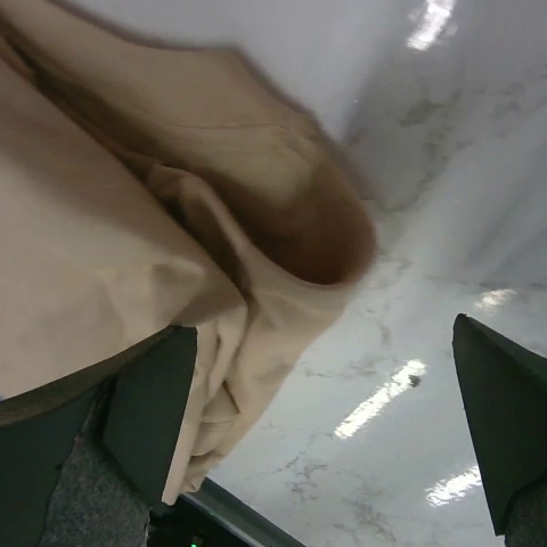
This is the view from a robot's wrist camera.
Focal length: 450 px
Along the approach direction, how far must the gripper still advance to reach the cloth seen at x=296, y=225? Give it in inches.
Around 1.5 inches forward.
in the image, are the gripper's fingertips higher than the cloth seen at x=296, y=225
No.
